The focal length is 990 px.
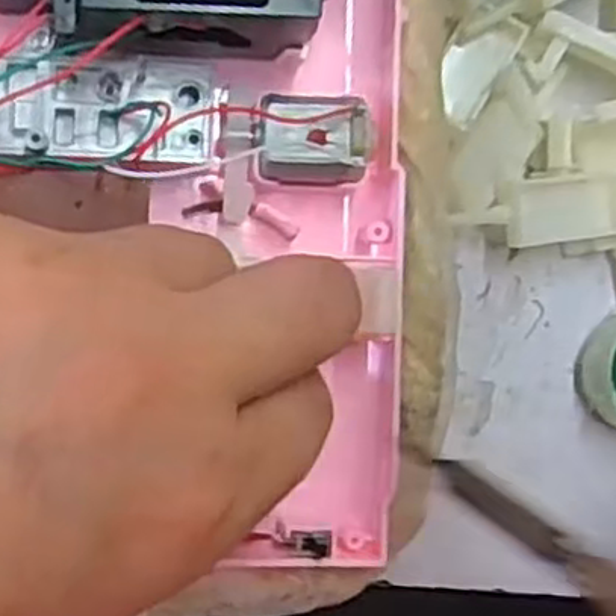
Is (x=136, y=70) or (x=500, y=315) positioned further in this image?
(x=500, y=315)

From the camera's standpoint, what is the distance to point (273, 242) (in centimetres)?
24.6

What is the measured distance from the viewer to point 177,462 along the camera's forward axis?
0.151 metres

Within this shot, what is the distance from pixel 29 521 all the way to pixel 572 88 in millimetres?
206

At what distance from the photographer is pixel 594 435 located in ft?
0.962

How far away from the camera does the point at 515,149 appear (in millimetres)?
276

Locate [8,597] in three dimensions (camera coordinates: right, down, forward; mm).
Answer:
(-47, 45, 150)

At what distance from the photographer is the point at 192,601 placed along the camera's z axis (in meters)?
0.244

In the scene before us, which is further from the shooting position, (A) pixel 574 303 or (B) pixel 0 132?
(A) pixel 574 303

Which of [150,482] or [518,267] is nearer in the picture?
[150,482]

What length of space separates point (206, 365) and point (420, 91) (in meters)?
0.108

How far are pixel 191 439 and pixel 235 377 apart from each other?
0.015 meters

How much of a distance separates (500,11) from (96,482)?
0.184 metres

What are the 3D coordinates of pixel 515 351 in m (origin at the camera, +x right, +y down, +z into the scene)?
(0.058, 0.013, 0.288)

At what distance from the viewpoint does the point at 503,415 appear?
0.944ft

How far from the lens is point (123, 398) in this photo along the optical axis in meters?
0.150

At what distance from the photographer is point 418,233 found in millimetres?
238

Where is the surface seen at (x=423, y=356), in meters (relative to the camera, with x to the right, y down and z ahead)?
(0.027, 0.012, 0.239)

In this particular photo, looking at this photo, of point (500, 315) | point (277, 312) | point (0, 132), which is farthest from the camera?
point (500, 315)

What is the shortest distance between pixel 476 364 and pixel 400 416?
0.182 feet

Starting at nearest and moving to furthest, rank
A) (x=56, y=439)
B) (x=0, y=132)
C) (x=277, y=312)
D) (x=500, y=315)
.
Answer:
(x=56, y=439), (x=277, y=312), (x=0, y=132), (x=500, y=315)

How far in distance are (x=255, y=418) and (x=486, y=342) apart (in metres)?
0.131

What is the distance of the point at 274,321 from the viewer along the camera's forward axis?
0.560 feet
